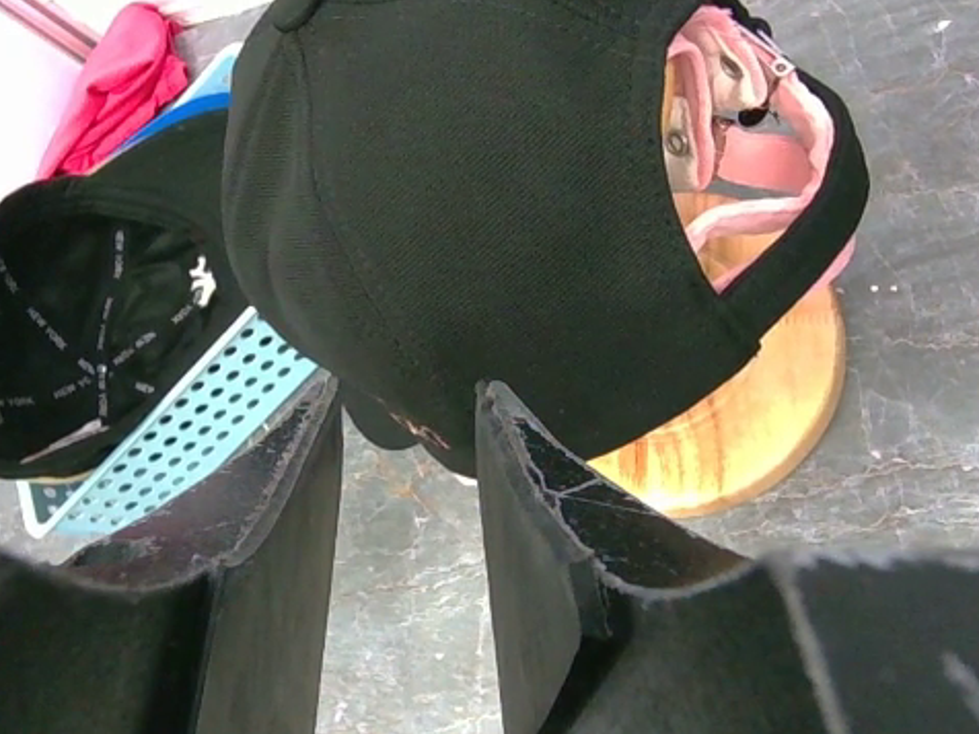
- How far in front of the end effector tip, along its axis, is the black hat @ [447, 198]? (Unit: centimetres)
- 5.7 centimetres
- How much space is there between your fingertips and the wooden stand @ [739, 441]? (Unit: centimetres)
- 23.1 centimetres
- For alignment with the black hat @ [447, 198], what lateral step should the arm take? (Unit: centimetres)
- 0.9 centimetres to the right
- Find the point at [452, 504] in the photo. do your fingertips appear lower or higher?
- higher
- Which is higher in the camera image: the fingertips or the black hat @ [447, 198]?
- the black hat @ [447, 198]
